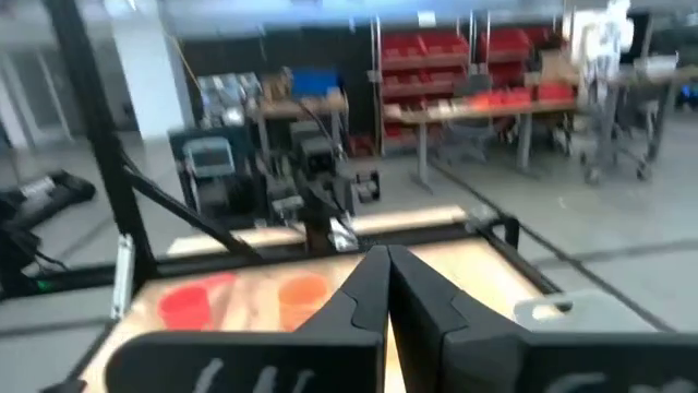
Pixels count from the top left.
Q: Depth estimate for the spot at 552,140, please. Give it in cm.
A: 410.3 cm
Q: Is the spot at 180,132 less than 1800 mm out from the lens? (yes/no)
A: no
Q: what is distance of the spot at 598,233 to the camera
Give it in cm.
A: 238.3 cm
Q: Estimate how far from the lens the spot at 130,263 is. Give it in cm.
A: 65.5 cm
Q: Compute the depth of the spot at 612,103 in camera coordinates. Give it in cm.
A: 301.8 cm
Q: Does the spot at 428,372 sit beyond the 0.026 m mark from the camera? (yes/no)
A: yes
